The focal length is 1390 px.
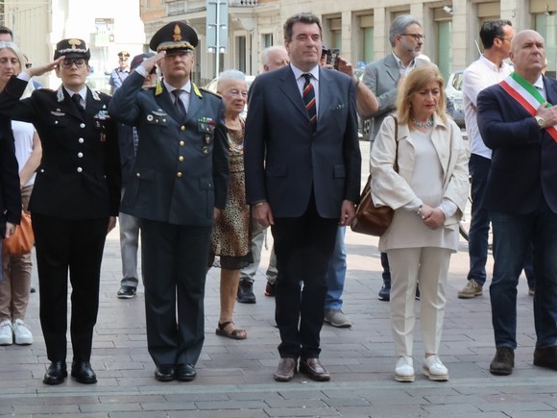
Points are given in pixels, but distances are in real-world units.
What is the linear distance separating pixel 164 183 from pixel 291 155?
0.72m

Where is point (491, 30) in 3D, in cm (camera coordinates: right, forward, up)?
(149, 990, 126)

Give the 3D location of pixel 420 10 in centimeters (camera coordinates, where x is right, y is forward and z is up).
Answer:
(413, 4092, 580)

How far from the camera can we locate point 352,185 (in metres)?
7.95

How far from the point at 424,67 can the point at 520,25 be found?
94.3 ft

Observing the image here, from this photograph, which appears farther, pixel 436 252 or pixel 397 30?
pixel 397 30

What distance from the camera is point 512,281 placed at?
27.0 feet

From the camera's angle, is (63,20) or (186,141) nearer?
(186,141)

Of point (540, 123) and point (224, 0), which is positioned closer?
point (540, 123)

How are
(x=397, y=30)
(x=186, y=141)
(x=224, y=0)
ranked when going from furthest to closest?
1. (x=224, y=0)
2. (x=397, y=30)
3. (x=186, y=141)

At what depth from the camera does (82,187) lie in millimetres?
7526

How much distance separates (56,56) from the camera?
305 inches

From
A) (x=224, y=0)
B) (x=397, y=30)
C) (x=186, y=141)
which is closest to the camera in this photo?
(x=186, y=141)

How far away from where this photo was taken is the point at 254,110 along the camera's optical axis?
7882 millimetres

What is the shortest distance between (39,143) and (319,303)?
201cm

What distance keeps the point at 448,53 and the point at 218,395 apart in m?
33.7

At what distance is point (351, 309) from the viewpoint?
34.0 feet

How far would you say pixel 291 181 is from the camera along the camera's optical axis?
25.5 feet

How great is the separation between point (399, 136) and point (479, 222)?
2900mm

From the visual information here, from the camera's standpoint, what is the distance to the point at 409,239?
7.94 meters

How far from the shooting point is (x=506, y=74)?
32.7ft

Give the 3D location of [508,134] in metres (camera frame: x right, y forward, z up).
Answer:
(1.31, 8.05, 0.43)

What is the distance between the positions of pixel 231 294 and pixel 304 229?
147cm
